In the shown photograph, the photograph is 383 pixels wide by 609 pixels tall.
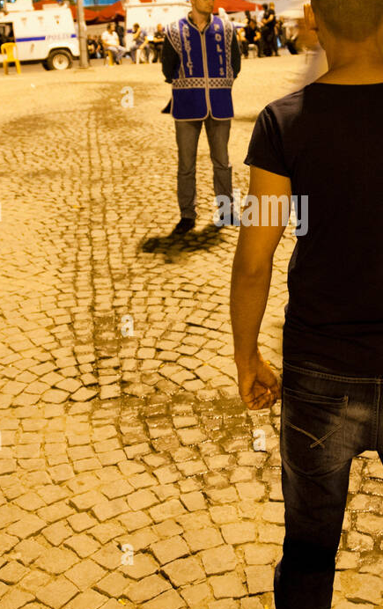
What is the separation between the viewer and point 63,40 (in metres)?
34.8

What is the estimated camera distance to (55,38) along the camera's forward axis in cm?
3485

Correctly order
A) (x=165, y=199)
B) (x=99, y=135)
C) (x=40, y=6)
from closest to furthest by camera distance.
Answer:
(x=165, y=199) < (x=99, y=135) < (x=40, y=6)

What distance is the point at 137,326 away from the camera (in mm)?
5282

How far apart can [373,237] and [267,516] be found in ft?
5.53

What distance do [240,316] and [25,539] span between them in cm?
161

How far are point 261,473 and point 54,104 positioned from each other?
16105 mm

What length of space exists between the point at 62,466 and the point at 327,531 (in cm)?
189

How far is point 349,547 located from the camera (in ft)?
10.0

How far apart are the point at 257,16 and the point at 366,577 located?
143 feet

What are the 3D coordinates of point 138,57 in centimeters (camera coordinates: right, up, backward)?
(-219, 1023, -3581)

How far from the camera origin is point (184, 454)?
3.76 m

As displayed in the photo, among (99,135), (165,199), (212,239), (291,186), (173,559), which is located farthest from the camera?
(99,135)

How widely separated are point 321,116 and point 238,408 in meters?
2.54

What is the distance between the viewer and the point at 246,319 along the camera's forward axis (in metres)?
2.07

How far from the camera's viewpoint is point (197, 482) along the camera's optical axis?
354cm

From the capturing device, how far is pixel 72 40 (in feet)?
115

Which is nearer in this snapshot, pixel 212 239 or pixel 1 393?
pixel 1 393

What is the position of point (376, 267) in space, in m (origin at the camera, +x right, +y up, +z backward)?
(0.41, 0.08, -1.90)

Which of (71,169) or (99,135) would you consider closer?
(71,169)

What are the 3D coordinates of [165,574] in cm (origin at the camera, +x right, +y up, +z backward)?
(-8, -90, -299)

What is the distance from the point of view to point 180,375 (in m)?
4.57

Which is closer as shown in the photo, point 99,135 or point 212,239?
point 212,239
